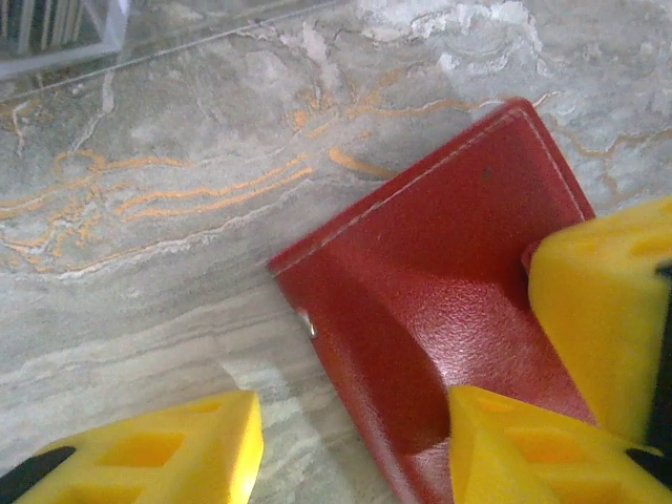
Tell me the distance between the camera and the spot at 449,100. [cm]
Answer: 11.0 cm
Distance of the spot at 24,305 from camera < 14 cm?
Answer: yes
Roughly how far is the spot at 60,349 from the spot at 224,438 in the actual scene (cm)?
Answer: 4.1 cm
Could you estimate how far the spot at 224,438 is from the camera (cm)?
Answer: 7.0 cm
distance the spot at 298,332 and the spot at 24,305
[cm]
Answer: 5.6 cm
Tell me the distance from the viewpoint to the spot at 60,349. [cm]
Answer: 8.3 cm
